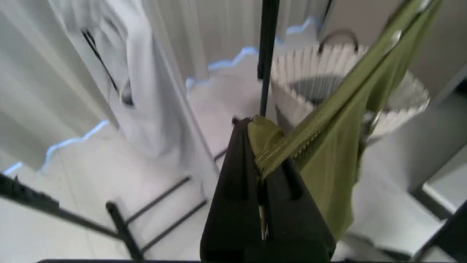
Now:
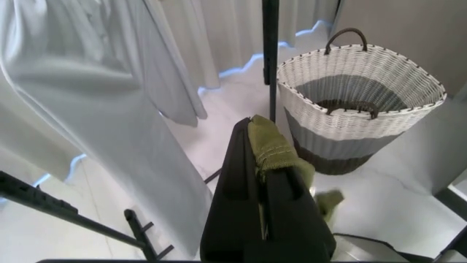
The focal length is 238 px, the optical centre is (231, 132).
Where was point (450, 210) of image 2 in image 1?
[423, 207]
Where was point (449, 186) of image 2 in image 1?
[424, 184]
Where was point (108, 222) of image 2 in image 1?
[87, 213]
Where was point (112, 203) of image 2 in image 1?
[92, 194]
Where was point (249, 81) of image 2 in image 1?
[239, 75]
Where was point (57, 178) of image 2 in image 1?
[30, 167]
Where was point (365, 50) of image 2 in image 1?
[356, 50]
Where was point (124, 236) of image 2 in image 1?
[106, 230]
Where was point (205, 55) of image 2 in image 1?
[195, 45]
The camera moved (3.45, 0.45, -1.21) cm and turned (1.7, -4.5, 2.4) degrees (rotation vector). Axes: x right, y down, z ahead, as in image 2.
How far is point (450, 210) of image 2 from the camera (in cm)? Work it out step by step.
In image 1: (423, 207)
Lens distortion: small
With the camera's turn undone = (423, 207) rotated by (-1.7, 4.5, -2.4) degrees = (462, 211)
Parallax in x = 462 − 450 = 12 px
Pixels from centre = 462 − 231 = 231 px
Depth = (focal length × move right − pixels from centre × move ahead) / parallax = (238 × 3.45 − 231 × (-1.21)) / 12 = (821.1 − (-279.51)) / 12 = 1100.61 / 12 = 91.7 cm
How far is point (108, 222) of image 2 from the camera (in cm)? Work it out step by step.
In image 1: (87, 213)
Lens distortion: small
With the camera's turn undone = (87, 213) rotated by (-1.7, 4.5, -2.4) degrees = (114, 223)
Parallax in x = 114 − 108 = 6 px, too small to triangulate
Estimated depth ≈ 107.8 cm
